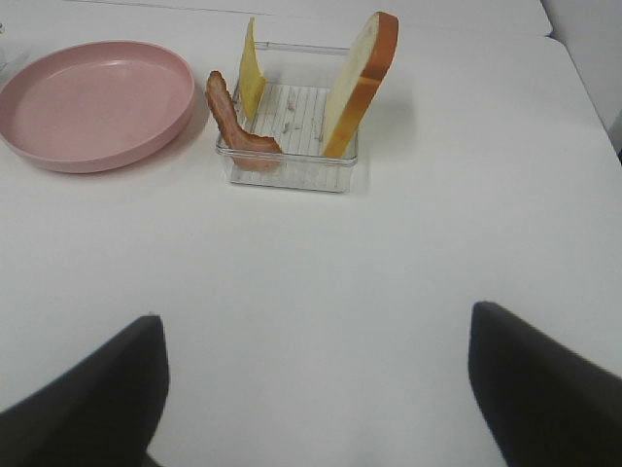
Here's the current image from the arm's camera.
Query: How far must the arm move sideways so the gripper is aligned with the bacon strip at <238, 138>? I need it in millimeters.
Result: 61 millimeters to the left
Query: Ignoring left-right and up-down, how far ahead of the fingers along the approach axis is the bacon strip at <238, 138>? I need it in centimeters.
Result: about 35.3 centimeters
